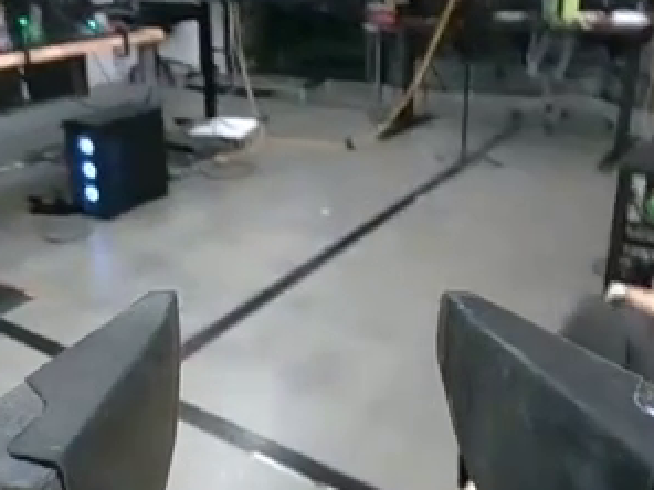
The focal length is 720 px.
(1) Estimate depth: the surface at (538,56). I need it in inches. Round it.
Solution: approximately 180 in
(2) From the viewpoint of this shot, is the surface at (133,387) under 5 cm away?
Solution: no
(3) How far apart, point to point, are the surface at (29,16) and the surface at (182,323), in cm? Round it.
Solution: approximately 195 cm
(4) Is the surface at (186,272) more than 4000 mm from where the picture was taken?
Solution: no
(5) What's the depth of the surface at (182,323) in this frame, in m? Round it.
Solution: approximately 2.48 m
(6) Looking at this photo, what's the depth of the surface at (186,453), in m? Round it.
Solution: approximately 1.86 m
